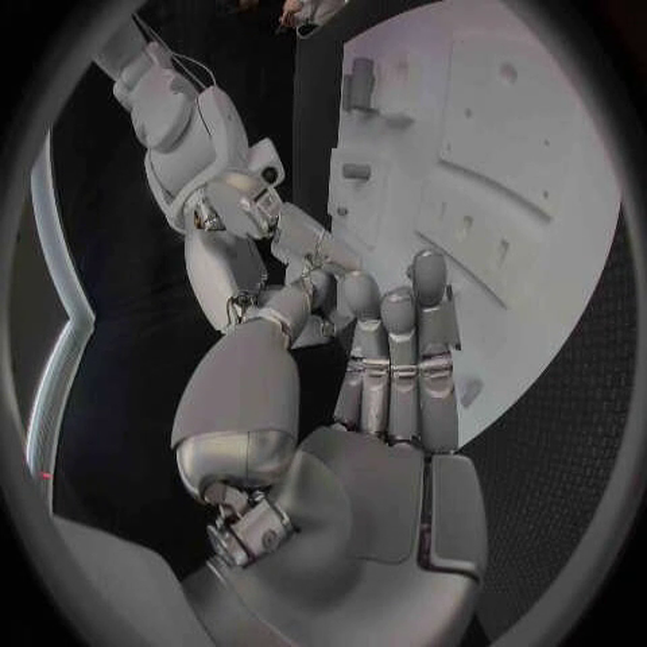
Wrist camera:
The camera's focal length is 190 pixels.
What distance separates pixel (181, 286) from the camera? No need to be exact.
Its depth is about 1105mm.
What distance separates pixel (414, 233) from the camera? No need to be exact.
Its depth is about 186mm.
What distance separates pixel (170, 410) from the camera? No need to be exact.
Its depth is about 591mm.
What distance separates pixel (467, 429) from the camera? No need to be exact.
Its depth is about 160mm.
What distance separates pixel (434, 138) from the camera? No need to be exact.
Its depth is about 125mm.
What distance separates pixel (402, 208) from the camera? No need to be exact.
Its depth is about 191mm.
